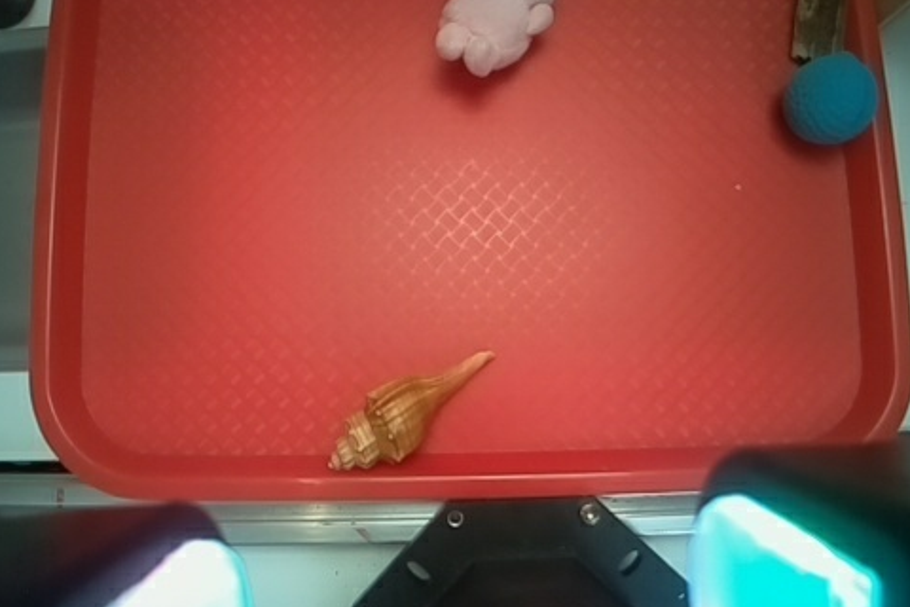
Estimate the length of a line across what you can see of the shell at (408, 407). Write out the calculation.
Actual size ≈ 2.5 cm
Endpoints: (383, 386), (428, 424)
Apparent size = √((428 − 383)² + (424 − 386)²) = 59 px
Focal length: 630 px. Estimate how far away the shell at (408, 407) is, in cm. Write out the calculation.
Depth = focal length × actual size ÷ apparent size = 630 × 2.5 ÷ 59 = 26.7 cm
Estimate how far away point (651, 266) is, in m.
0.296
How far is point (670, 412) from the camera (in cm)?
29.0
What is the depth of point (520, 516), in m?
0.261
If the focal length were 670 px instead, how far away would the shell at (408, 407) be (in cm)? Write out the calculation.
Depth = focal length × actual size ÷ apparent size = 670 × 2.5 ÷ 59 = 28.4 cm
